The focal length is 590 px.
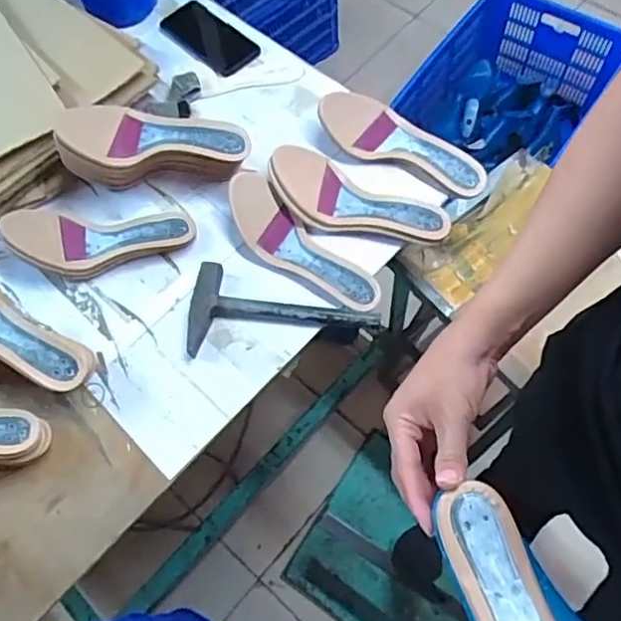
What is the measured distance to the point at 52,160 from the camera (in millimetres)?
824

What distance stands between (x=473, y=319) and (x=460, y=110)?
1.29m

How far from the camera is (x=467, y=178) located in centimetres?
79.0

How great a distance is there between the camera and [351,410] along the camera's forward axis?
4.797ft

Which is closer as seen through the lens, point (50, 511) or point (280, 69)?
point (50, 511)

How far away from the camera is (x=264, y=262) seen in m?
0.78

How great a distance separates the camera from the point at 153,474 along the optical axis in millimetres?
685

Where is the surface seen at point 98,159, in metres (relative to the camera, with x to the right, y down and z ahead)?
(-0.268, -0.192, 0.751)

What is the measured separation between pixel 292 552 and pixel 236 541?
13.0 centimetres

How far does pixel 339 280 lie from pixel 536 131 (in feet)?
3.98

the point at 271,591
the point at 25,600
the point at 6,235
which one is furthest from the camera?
the point at 271,591

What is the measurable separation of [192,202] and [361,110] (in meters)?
0.27

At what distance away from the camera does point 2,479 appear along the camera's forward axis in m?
0.70

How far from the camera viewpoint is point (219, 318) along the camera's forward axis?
0.75m

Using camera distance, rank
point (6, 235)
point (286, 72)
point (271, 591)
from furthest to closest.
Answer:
point (271, 591) → point (286, 72) → point (6, 235)

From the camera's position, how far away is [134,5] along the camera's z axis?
105.3 centimetres

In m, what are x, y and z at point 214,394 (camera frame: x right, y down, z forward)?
(-0.115, 0.100, 0.717)

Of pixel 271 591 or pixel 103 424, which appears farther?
pixel 271 591

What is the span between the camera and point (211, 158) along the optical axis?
2.550ft

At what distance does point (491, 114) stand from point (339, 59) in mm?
578

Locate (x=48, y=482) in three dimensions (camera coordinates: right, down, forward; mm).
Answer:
(-302, 197, 694)

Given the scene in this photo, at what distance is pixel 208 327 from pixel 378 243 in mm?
244

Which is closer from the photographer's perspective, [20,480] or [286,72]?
[20,480]
